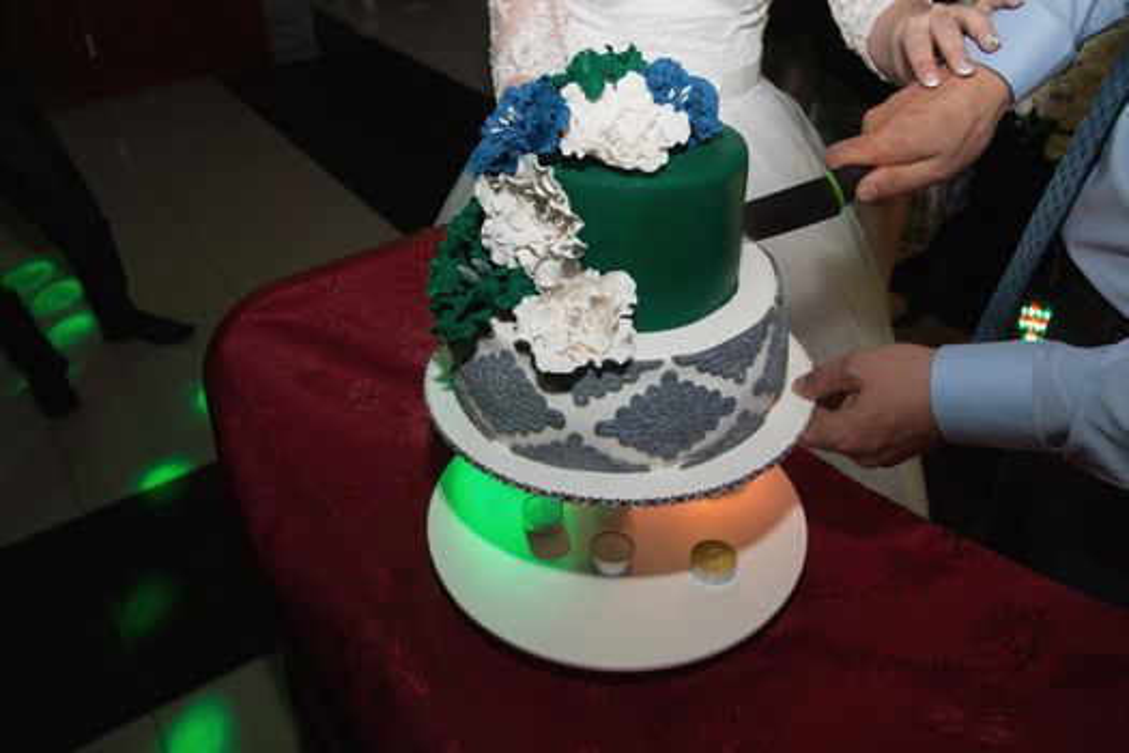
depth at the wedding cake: 1.020 m
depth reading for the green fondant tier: 1.031 m
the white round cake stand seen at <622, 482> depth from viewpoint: 1.089 m
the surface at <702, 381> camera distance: 1.072 m
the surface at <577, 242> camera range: 1.012 m
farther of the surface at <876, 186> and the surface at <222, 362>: The surface at <222, 362>
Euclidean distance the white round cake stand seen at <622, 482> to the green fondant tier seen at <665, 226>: 0.218 m
